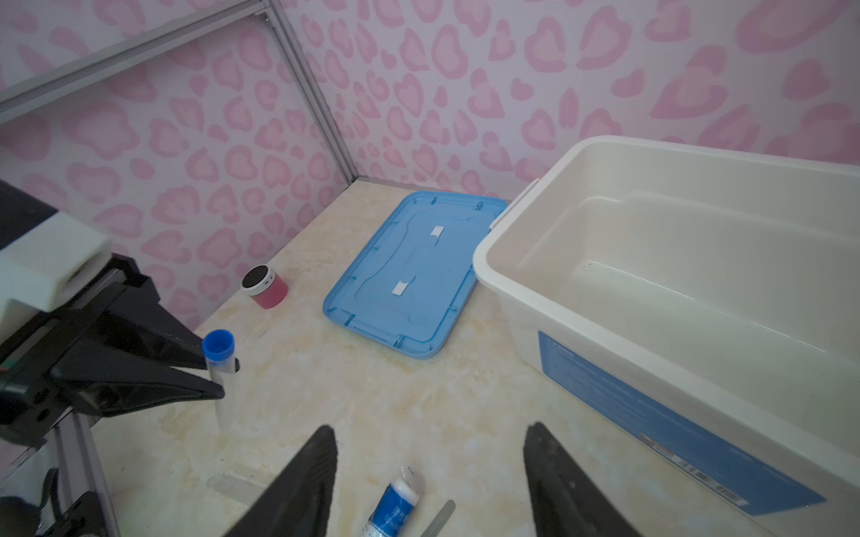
If a scanner read this picture from top to bottom, which of the blue-labelled white bottle at (392,511) or the blue lid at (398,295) would get scanned first? Return JSON.
Answer: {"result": "the blue lid"}
Assuming identical actual sizes, which would cover more pixels: the blue-labelled white bottle at (392,511) or the blue lid? Return JSON.
Answer: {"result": "the blue-labelled white bottle"}
